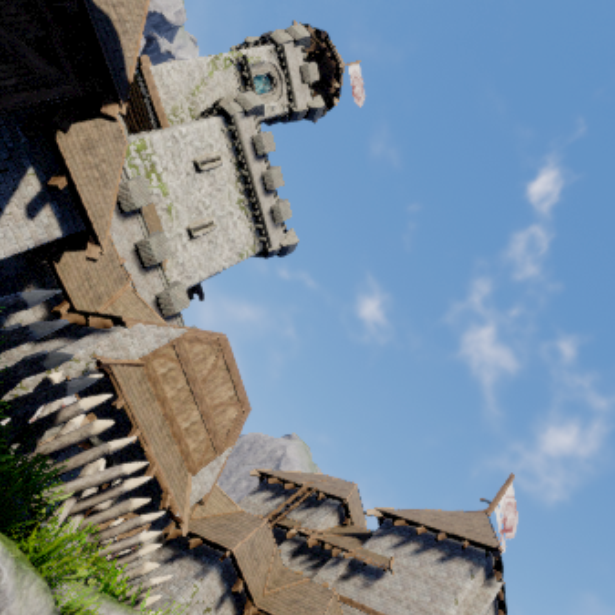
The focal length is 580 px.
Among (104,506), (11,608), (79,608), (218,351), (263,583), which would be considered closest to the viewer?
(11,608)

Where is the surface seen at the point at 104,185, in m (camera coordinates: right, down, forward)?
(-5.34, -3.06, 17.42)

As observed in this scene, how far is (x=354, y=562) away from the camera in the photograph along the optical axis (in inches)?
1038

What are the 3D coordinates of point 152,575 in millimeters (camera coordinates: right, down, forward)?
(-5648, 9872, 20632)

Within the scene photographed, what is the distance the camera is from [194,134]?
4384 centimetres

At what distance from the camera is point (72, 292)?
755 inches

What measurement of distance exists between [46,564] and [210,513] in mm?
16617

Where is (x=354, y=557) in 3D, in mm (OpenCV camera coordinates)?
(2287, 12144, 26482)

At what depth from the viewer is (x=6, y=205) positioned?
15.3m

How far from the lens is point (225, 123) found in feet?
150

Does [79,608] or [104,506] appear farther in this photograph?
[104,506]

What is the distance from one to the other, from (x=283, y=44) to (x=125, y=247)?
26.9 metres

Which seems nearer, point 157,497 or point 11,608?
point 11,608

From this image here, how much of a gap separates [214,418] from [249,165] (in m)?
30.2

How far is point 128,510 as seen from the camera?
11352mm

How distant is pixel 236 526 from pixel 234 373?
23.1 feet

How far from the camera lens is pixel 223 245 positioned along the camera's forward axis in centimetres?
4602

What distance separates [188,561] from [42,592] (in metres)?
14.8

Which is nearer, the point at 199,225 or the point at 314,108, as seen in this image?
the point at 199,225

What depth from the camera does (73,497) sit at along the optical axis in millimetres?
10718

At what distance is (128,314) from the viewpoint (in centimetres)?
2132

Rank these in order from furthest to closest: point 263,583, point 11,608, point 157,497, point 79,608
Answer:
point 263,583, point 157,497, point 79,608, point 11,608

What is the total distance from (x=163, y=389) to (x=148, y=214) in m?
24.1
